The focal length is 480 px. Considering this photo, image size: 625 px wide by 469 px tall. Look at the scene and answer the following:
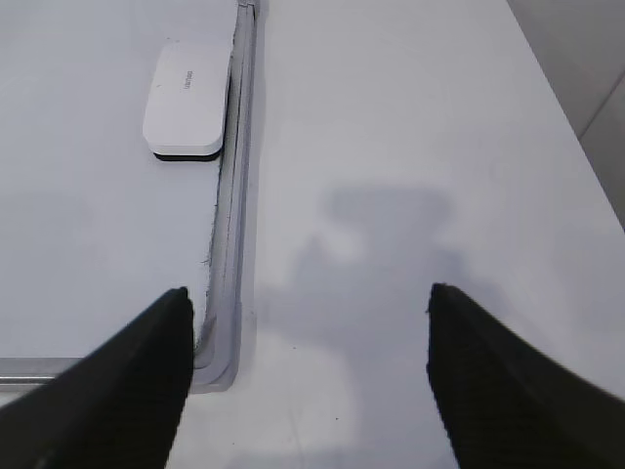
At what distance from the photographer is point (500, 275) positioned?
35.3 centimetres

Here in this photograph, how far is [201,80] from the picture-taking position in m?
0.403

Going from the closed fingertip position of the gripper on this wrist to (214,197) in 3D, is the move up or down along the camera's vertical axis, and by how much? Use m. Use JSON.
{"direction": "up", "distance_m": 0.040}

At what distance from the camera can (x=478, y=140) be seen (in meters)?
0.437

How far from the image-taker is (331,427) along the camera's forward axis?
0.934 ft

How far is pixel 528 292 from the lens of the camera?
0.345 meters

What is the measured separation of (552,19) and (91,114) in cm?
60.3

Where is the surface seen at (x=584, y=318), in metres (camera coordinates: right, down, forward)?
(0.187, 0.070, 0.335)

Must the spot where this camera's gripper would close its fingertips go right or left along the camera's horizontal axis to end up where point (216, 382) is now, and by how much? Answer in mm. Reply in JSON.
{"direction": "left", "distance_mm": 57}

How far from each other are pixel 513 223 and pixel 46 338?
0.342m

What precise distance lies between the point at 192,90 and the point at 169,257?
5.73 inches

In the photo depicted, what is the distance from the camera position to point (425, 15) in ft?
1.826

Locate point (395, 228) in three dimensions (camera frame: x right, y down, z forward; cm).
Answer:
(6.3, 0.9, 37.3)

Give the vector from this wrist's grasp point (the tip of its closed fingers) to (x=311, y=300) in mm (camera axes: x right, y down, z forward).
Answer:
(-1, 33, 211)

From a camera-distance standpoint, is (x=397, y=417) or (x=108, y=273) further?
(x=108, y=273)

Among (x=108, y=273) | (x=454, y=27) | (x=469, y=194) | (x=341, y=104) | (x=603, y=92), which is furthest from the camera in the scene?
(x=603, y=92)

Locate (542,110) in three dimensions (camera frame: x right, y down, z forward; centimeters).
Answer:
(21.9, -10.2, 46.5)

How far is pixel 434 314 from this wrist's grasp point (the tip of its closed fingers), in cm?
3.0

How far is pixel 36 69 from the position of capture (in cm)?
45.5

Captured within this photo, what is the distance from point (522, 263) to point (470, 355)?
11.53 inches

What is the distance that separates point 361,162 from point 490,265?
5.29 inches

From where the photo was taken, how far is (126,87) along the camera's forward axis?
1.466 ft

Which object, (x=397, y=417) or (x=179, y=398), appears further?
(x=397, y=417)

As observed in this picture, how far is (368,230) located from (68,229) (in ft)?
0.726

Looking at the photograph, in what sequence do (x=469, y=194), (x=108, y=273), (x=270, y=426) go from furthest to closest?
(x=469, y=194) → (x=108, y=273) → (x=270, y=426)

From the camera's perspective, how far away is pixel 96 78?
0.453 meters

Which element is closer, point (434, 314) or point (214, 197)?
point (434, 314)
